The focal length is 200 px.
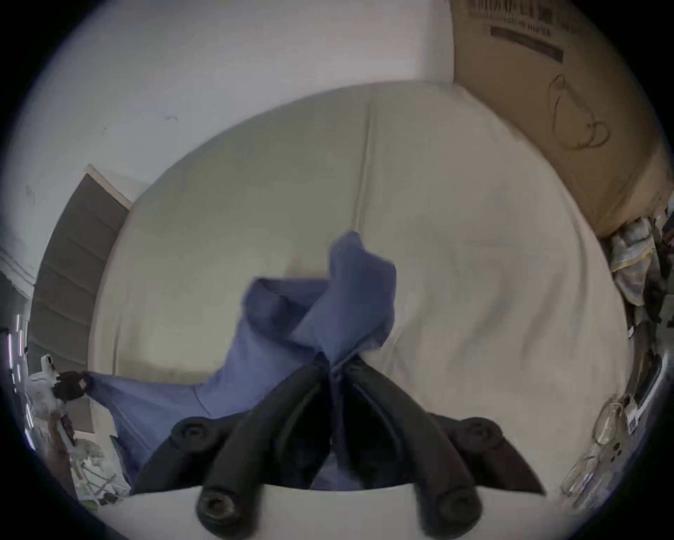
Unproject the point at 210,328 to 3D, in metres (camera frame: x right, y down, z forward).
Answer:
(-0.146, 0.067, 0.196)

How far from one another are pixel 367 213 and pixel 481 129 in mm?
302

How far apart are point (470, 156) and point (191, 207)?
1.628 feet

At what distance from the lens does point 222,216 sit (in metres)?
0.27

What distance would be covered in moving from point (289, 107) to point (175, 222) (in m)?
0.42

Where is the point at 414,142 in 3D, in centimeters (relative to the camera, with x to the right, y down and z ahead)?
(11.6, -19.0, 24.4)

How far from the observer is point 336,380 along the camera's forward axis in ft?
0.28

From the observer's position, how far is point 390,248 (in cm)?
18.4

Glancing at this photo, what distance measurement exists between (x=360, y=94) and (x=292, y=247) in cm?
46.0

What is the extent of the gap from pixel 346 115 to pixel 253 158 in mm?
205

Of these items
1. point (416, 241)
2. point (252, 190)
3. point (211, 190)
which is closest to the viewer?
point (416, 241)

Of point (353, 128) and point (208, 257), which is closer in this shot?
point (208, 257)

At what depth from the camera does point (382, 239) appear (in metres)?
0.19

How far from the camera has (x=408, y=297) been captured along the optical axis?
16.2 centimetres

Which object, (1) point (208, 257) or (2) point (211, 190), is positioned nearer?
(1) point (208, 257)

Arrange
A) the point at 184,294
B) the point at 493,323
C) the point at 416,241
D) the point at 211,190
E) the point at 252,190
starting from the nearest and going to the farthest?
1. the point at 493,323
2. the point at 416,241
3. the point at 184,294
4. the point at 252,190
5. the point at 211,190

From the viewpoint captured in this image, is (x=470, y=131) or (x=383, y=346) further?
(x=470, y=131)

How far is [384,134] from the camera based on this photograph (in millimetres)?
266

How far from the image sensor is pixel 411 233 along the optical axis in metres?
0.18

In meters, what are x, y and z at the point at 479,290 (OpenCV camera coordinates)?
(0.127, 0.018, 0.148)

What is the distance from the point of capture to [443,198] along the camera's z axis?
0.634 feet

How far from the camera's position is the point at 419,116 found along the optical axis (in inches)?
10.95

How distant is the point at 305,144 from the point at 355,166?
125 mm
